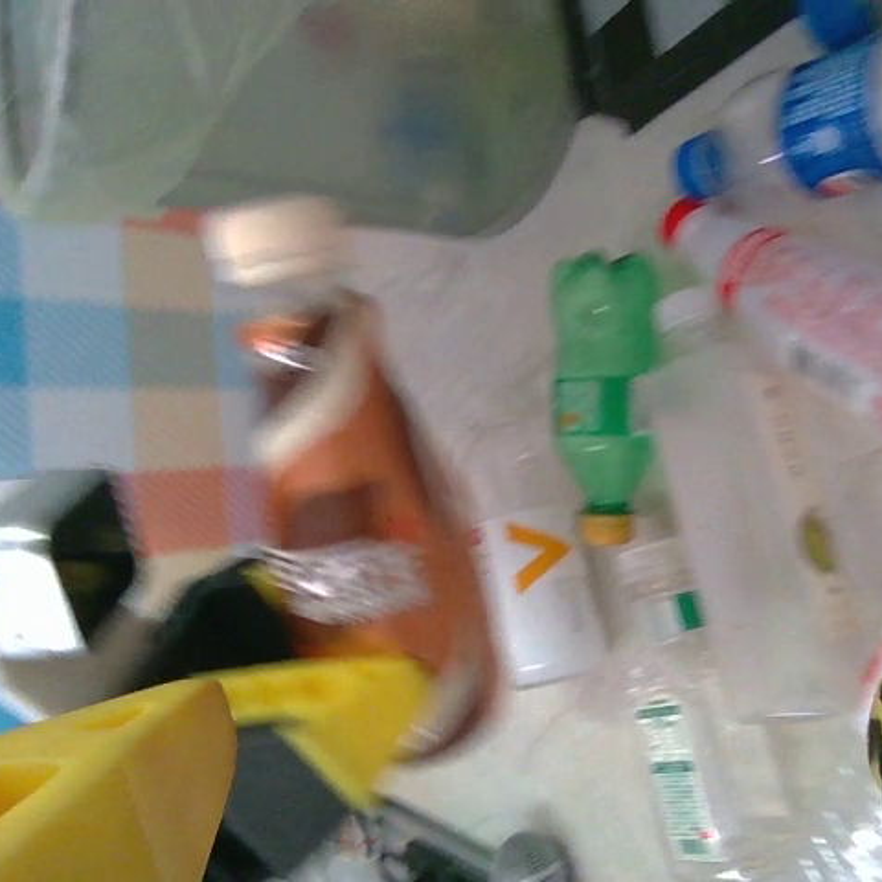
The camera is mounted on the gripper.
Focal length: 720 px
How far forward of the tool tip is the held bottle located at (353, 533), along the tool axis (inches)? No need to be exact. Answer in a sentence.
For the fingertips to be even with the held bottle located at (353, 533), the arm must advance 4 inches.
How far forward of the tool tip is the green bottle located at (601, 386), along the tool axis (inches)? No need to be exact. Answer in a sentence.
For the fingertips to be even with the green bottle located at (601, 386), the arm must advance 11 inches.
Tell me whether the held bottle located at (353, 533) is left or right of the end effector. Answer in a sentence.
Relative to the gripper, the held bottle located at (353, 533) is on the left.
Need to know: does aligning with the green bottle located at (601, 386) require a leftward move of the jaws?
Nope
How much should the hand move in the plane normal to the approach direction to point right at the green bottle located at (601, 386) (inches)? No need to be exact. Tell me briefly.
You'd move 1 inch right and 3 inches down.
